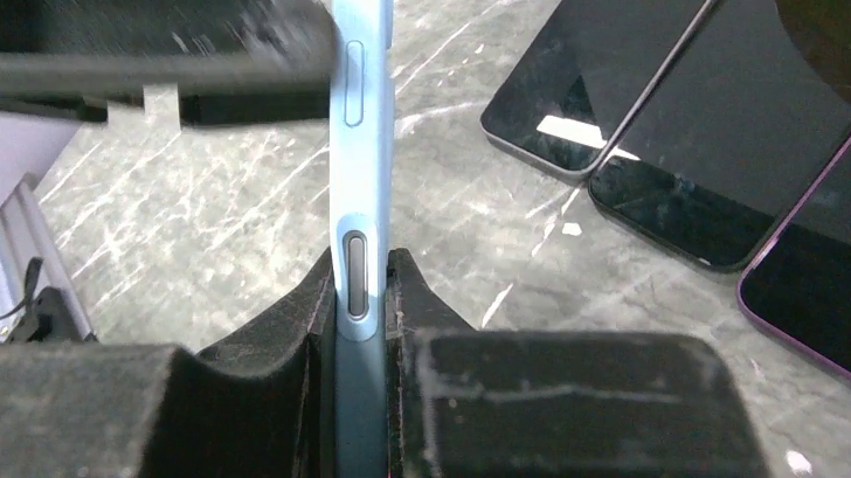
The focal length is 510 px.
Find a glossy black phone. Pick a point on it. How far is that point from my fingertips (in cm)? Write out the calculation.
Where the fingertips would meet: at (371, 259), depth ≈ 14.9 cm
Glossy black phone: at (766, 95), depth ≈ 20.6 cm
Forward = object depth - fingertip depth = 20.6 - 14.9 = 5.7 cm
Right of the fingertips ≈ 16.0 cm
Down from the fingertips ≈ -6.0 cm
Distance = √(forward² + right² + down²) = √(5.7² + 16.0² + (-6.0)²) = 18.0 cm
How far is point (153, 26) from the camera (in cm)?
10.0
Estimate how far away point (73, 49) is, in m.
0.100
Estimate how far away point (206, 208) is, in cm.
38.0
